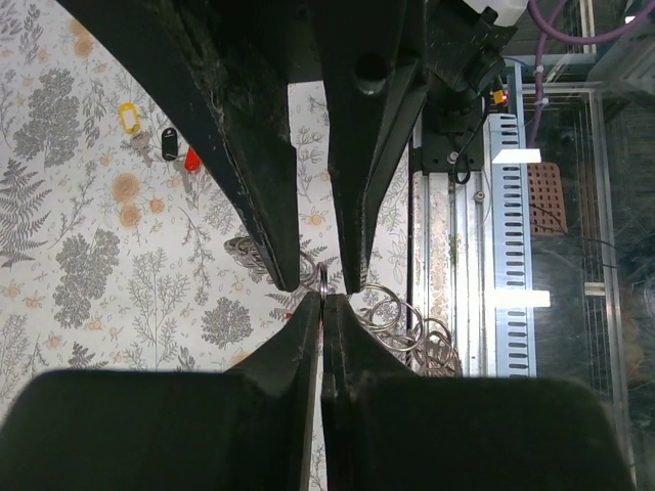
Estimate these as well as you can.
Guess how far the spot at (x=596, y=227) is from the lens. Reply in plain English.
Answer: The spot at (x=596, y=227) sits about 43.6 cm away.
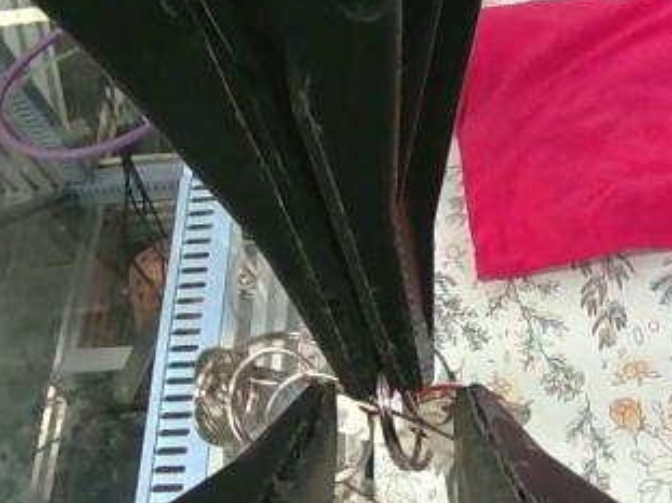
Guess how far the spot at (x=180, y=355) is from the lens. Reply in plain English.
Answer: The spot at (x=180, y=355) sits about 52.1 cm away.
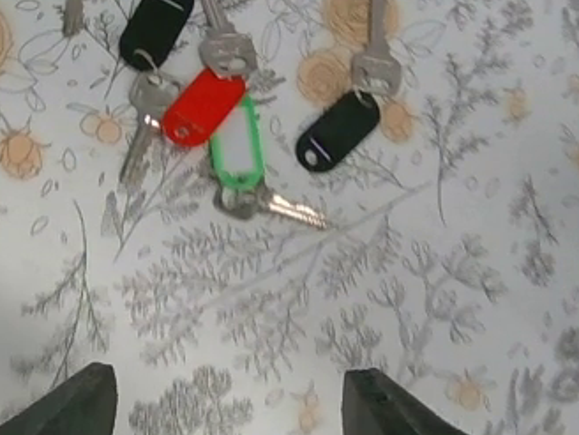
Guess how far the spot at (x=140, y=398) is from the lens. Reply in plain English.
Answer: The spot at (x=140, y=398) sits about 27.6 cm away.
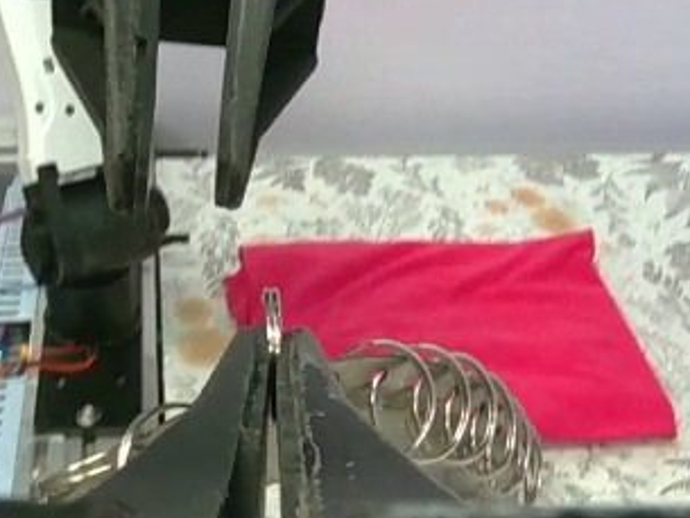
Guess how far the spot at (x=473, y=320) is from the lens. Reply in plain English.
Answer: The spot at (x=473, y=320) sits about 68.4 cm away.
